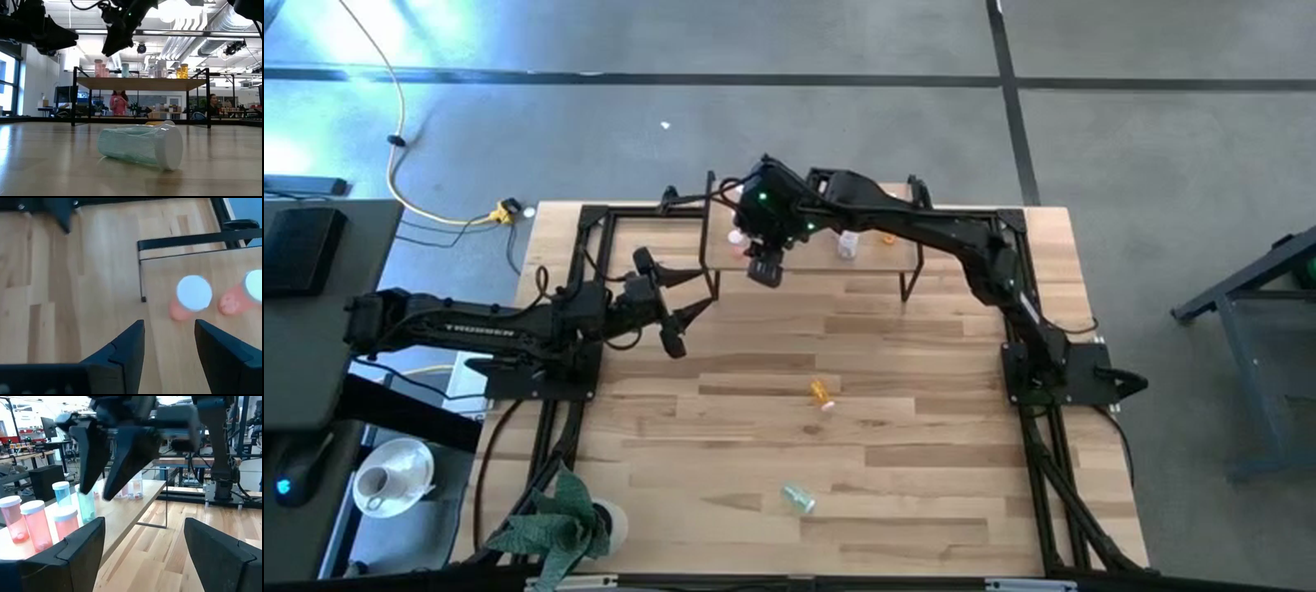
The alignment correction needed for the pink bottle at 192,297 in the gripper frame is 1.5 cm right and 1.1 cm up.
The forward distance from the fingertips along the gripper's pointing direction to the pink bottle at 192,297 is 2.2 cm.
